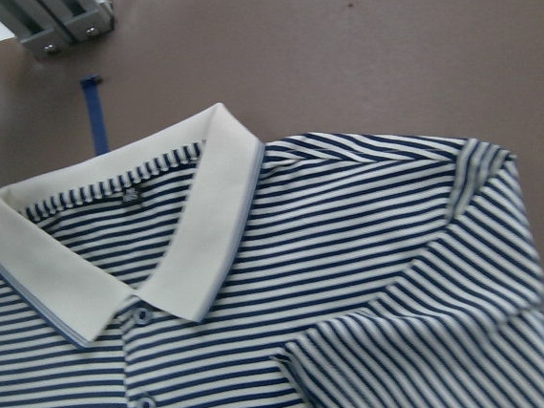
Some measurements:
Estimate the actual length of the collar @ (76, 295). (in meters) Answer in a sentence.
Tip to tip, the collar @ (76, 295) measures about 0.163 m.
